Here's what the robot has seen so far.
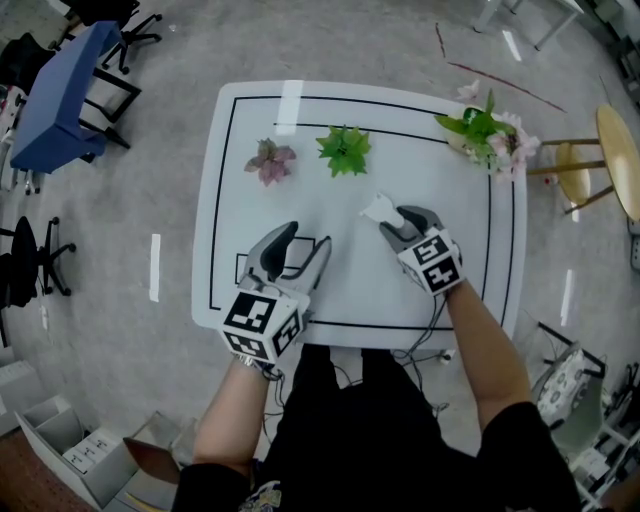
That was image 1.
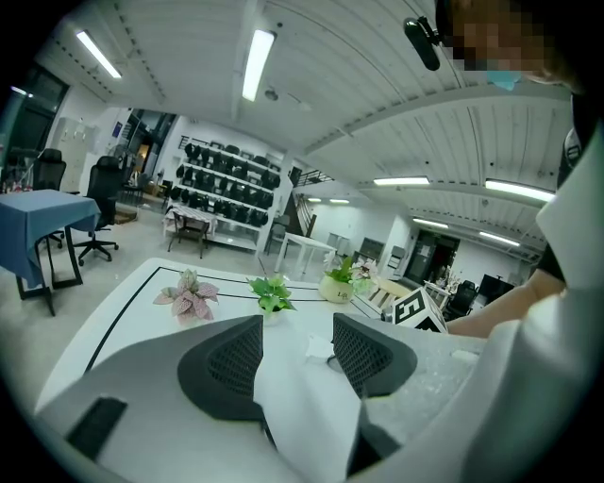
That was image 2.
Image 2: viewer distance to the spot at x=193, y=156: 2.0 m
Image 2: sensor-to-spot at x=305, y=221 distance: 5.8 m
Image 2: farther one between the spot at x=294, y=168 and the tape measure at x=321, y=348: the spot at x=294, y=168
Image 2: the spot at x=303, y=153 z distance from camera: 3.3 m
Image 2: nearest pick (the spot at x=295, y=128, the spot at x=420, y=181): the spot at x=420, y=181
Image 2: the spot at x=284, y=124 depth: 2.5 m
